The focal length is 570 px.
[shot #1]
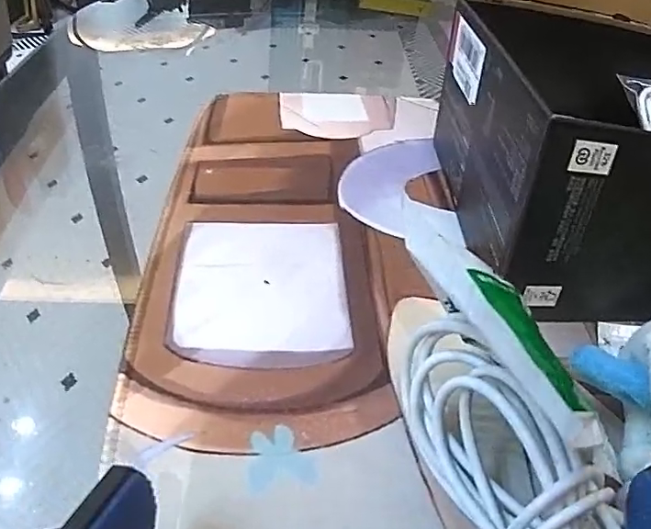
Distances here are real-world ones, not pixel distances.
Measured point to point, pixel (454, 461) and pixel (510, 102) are 0.10 m apart.
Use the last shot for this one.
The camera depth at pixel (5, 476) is 0.13 m.
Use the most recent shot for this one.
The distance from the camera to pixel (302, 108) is 0.29 m.
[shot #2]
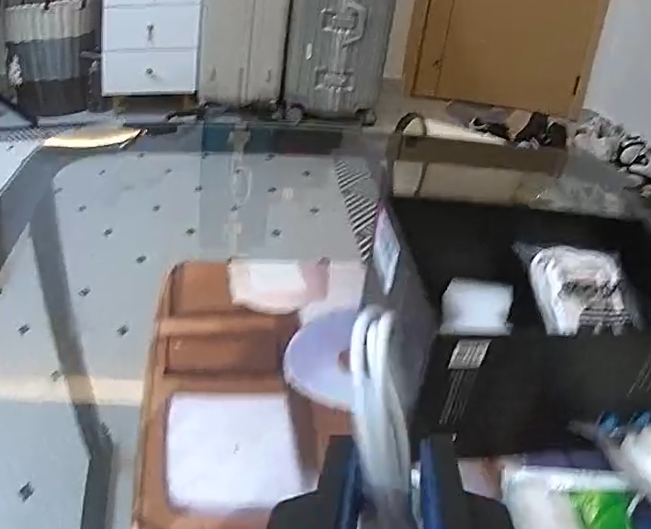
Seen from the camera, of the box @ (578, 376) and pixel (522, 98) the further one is pixel (522, 98).
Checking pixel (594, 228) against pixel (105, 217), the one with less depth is pixel (594, 228).
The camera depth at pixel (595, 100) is 2.42 m.
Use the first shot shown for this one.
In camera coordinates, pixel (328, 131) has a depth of 0.27 m.
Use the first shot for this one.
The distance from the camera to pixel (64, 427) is 0.15 m.
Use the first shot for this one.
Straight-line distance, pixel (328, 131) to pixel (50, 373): 0.17 m.
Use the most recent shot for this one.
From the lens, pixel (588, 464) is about 0.24 m away.
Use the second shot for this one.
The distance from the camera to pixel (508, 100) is 2.52 m.
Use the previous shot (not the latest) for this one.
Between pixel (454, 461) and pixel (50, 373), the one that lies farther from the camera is pixel (50, 373).
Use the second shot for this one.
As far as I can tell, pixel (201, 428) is 0.24 m from the camera.
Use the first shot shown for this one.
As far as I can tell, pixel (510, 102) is 0.16 m from the camera.
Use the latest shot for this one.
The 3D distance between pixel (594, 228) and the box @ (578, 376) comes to 0.13 m.
